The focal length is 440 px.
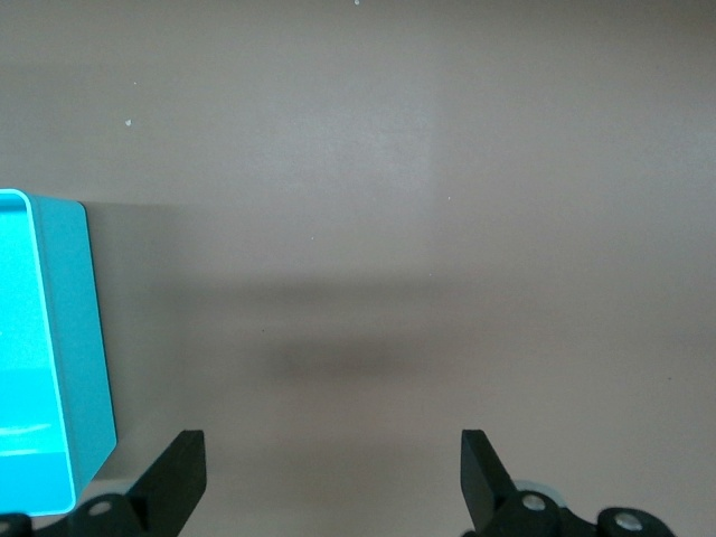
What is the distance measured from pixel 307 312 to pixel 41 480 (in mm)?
341

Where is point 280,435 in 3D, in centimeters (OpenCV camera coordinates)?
(-10.2, 20.4, 54.2)

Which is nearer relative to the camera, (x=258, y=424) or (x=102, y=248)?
(x=102, y=248)

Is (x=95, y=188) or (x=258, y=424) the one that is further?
(x=258, y=424)

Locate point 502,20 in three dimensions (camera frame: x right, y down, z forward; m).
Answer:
(0.151, -0.269, 0.458)

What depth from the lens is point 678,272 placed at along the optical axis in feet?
1.719

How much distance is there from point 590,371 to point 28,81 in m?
0.721

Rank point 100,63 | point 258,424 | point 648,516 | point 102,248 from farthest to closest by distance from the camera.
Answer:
point 258,424, point 102,248, point 100,63, point 648,516

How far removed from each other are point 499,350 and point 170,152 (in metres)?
0.445

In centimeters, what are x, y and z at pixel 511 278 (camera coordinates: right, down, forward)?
(17.9, 0.6, 51.5)

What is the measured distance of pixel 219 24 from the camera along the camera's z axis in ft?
1.464

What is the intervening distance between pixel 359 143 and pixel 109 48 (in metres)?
0.277

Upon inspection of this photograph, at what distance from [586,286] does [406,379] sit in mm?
246

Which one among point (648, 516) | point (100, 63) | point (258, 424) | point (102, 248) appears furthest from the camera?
point (258, 424)

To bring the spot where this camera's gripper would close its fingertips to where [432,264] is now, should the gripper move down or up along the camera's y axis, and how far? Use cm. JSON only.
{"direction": "up", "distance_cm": 7.2}

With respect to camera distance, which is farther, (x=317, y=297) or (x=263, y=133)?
(x=317, y=297)

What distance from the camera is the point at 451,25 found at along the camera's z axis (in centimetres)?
45.7

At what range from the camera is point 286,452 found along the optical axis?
0.547m

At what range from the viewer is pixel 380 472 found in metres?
0.558

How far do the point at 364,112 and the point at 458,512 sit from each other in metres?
0.521

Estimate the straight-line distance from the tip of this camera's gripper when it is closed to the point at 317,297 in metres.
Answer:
0.349

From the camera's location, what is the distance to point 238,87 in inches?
18.08

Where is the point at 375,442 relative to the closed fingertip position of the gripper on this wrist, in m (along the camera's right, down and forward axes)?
(0.028, 0.153, 0.385)

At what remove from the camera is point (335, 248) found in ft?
1.635

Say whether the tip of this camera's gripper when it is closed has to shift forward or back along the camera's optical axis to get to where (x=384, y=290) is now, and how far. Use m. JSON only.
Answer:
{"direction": "forward", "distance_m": 0.347}

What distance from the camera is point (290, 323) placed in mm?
513

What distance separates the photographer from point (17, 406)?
509 mm
